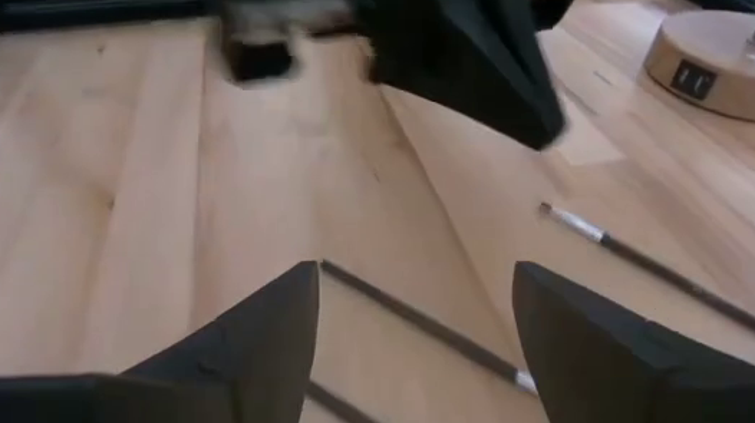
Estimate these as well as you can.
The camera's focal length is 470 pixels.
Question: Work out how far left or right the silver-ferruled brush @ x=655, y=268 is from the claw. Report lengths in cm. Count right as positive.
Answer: 13.1

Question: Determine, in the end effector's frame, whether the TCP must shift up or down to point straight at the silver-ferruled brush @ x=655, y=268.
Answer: down

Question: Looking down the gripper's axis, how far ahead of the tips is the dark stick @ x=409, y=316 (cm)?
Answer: 8.5

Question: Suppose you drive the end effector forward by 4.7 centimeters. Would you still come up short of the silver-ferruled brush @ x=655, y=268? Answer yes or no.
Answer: yes

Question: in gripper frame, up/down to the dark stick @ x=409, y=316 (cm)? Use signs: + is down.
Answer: 6.7

